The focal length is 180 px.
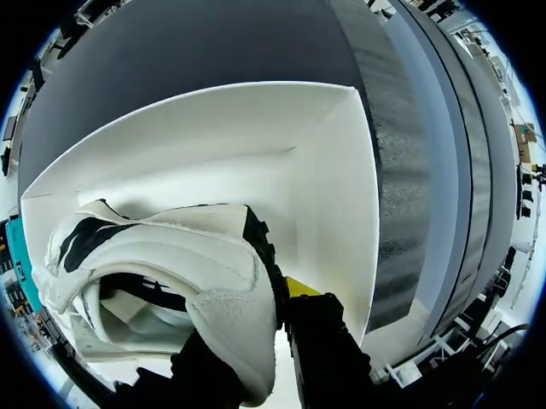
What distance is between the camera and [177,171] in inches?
7.35

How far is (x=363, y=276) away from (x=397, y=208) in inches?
7.94

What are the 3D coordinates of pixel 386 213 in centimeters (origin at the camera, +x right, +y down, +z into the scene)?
(15.7, 0.6, 21.2)

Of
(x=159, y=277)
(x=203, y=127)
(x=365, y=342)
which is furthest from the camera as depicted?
(x=365, y=342)

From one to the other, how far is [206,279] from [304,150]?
12.4 centimetres

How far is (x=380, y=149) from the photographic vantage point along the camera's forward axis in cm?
19.9

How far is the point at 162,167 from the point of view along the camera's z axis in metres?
0.173

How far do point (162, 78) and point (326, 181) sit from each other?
0.259 m

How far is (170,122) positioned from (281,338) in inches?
11.45

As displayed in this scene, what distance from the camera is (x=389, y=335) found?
9.97 inches

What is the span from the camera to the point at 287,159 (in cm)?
19.2

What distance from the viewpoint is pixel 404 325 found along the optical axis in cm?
25.5

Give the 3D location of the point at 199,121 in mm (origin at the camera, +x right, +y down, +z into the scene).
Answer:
(-35, -42, 75)

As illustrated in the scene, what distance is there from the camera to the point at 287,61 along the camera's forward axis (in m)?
0.178

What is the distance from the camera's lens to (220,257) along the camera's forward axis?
75 millimetres

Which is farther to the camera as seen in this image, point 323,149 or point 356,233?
point 323,149

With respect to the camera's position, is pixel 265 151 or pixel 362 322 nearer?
pixel 362 322

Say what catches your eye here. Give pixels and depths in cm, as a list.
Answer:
- box wall (332, 195): 9.9 cm
- sneaker (170, 256): 6.7 cm
